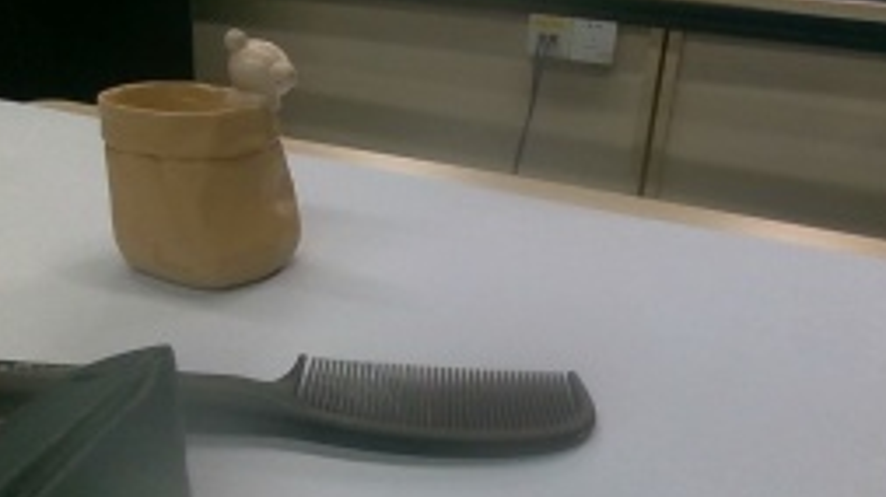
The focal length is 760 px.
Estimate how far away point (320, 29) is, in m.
1.669
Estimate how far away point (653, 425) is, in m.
0.266
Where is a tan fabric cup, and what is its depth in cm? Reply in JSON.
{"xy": [204, 218], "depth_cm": 32.3}
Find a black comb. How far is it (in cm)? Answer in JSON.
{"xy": [428, 411], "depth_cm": 26.2}
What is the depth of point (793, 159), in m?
1.443
